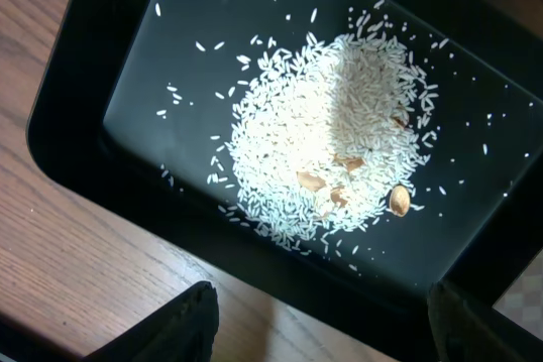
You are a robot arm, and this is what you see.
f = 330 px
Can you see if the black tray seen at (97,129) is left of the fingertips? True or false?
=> True
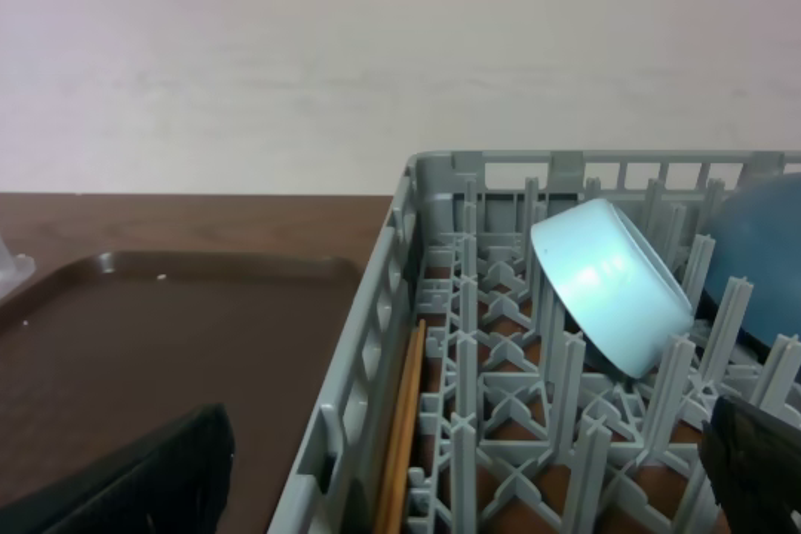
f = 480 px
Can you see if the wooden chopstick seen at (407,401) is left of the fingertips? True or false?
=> True
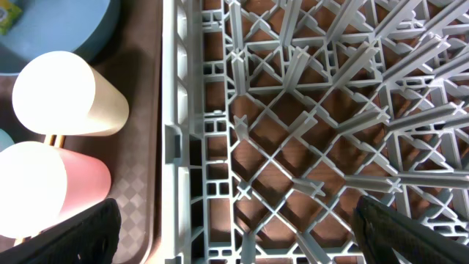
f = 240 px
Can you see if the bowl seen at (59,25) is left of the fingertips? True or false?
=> True
